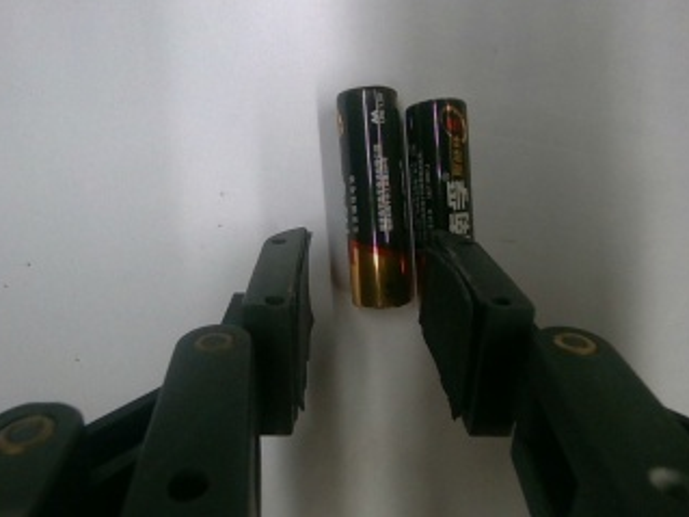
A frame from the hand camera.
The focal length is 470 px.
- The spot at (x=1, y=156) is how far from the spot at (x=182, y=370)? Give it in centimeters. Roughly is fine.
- 9 cm
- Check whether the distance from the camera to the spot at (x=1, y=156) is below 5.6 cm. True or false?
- false
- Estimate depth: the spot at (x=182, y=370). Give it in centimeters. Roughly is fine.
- 6 cm
